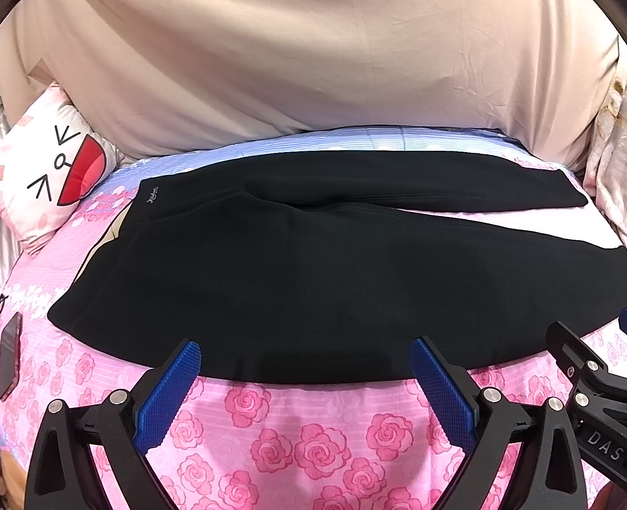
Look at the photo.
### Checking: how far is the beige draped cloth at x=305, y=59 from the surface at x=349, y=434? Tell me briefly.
47.8cm or so.

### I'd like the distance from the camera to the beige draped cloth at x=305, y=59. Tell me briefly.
Roughly 33.6cm.

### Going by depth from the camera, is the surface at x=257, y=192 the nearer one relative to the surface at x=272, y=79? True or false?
True

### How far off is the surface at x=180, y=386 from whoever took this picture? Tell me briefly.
8.7cm or so.

